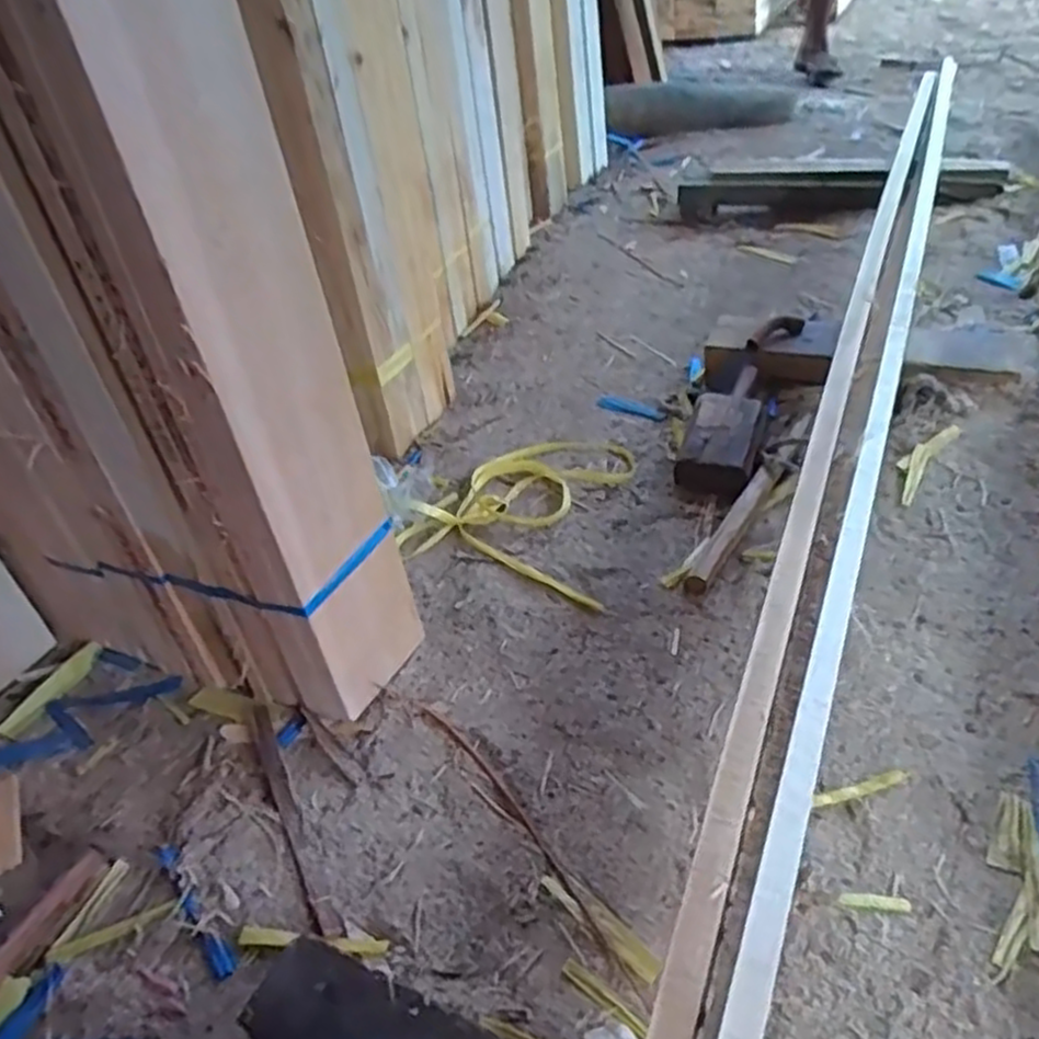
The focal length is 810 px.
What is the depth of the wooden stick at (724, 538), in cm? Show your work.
Endpoints: (771, 469), (688, 594)
Actual size ≈ 23.6 cm
Size in the image = √((771 - 688)² + (594 - 469)²) = 150 px
Distance = focal length × actual size / size in the image = 810 × 23.6 / 150 = 127.4 cm
